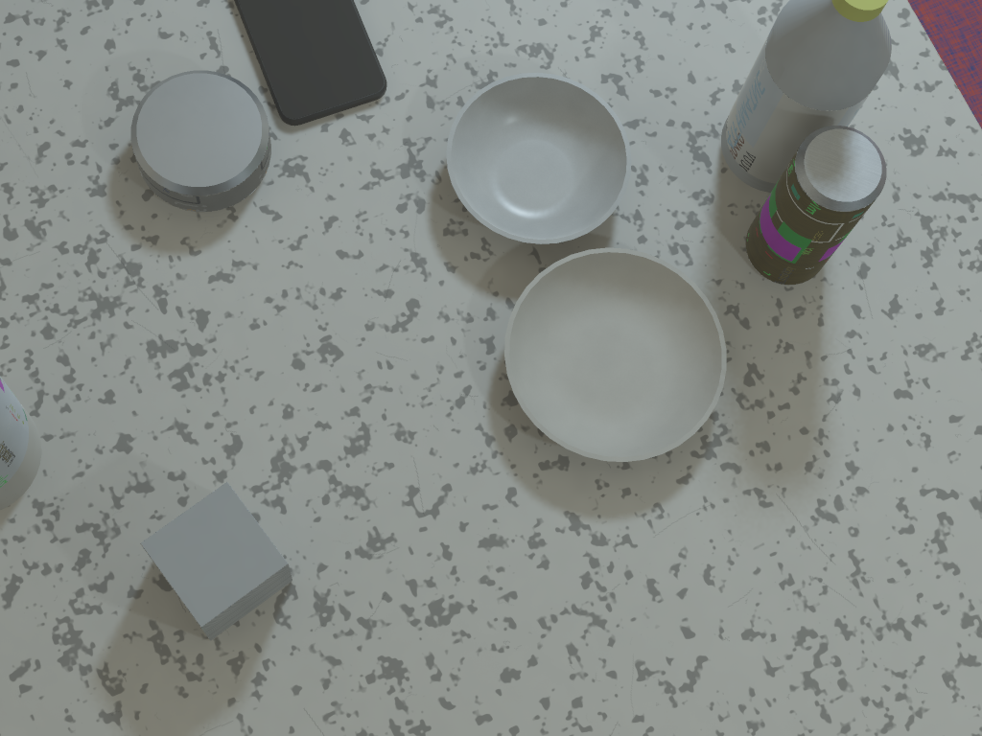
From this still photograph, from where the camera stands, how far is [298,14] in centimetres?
106.7

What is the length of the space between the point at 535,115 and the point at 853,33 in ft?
0.772

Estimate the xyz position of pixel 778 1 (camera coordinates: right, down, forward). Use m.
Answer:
(0.195, -0.249, 1.107)

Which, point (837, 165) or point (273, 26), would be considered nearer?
point (837, 165)

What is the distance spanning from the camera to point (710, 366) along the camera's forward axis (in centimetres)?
100.7

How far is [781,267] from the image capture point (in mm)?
1020

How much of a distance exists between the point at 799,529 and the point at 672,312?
0.155 m

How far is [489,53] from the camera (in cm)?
107.9

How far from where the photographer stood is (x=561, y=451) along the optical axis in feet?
3.299

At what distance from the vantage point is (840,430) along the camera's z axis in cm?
102.3

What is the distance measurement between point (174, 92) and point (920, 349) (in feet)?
1.634

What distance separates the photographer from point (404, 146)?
1.055 metres

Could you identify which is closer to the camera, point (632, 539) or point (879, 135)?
point (632, 539)

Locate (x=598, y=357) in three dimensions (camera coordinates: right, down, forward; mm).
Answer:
(67, -6, 1020)

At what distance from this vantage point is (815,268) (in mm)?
1022

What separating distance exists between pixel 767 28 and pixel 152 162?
1.374 ft
